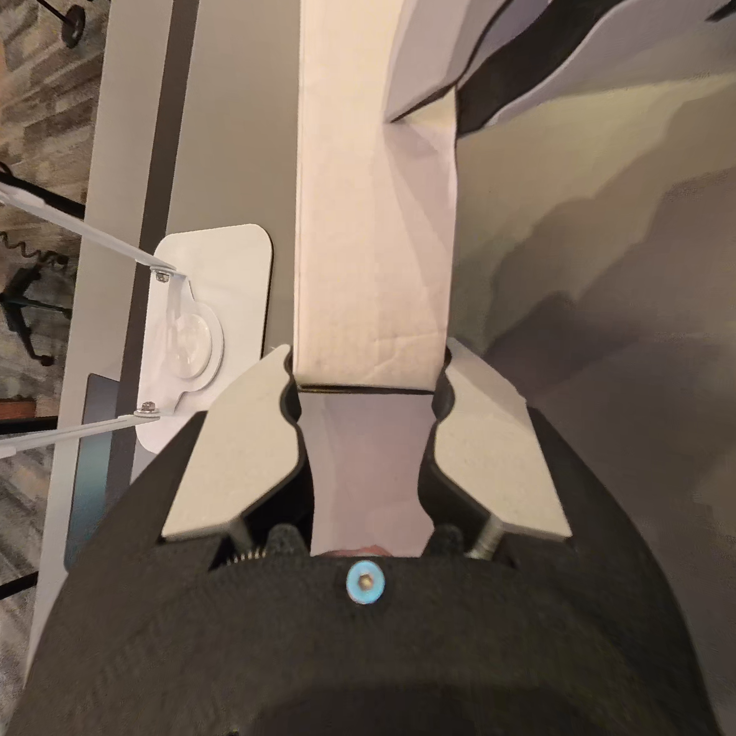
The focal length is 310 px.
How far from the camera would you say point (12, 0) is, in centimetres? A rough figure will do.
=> It's about 244 cm away.
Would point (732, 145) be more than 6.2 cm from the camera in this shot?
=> Yes
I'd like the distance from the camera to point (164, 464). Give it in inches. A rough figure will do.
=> Point (164, 464) sits about 3 in away.
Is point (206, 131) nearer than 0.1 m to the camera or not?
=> No
